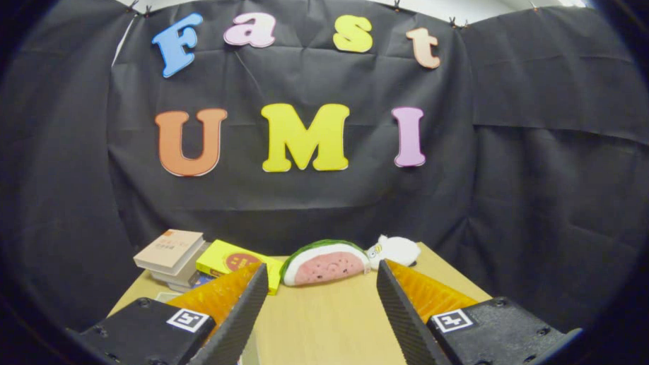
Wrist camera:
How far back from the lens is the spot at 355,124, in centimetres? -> 91 cm.
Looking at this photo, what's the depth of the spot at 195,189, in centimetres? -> Roughly 85 cm.
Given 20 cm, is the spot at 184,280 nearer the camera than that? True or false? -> false
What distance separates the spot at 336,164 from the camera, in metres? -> I'd say 0.92 m.
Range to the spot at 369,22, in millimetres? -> Roughly 822 mm.
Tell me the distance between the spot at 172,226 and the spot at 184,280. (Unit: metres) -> approx 0.45 m
